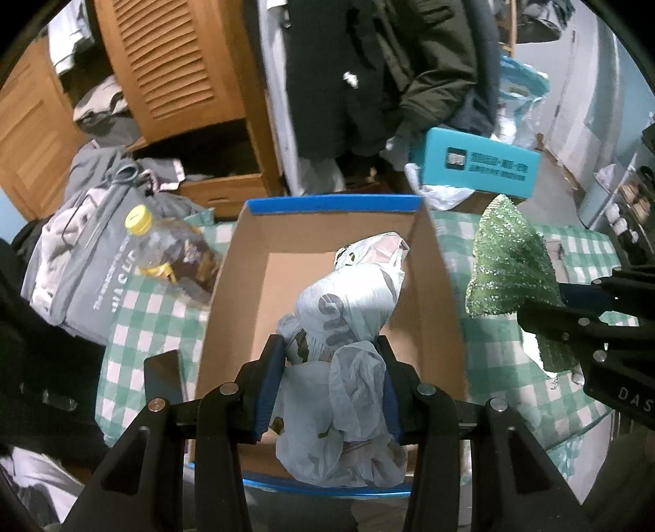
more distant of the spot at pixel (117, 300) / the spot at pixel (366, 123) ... spot at pixel (366, 123)
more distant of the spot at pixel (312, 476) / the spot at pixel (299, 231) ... spot at pixel (299, 231)
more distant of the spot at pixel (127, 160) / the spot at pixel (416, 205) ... spot at pixel (127, 160)
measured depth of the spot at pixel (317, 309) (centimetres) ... 11
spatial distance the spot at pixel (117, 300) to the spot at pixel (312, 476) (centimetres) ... 50
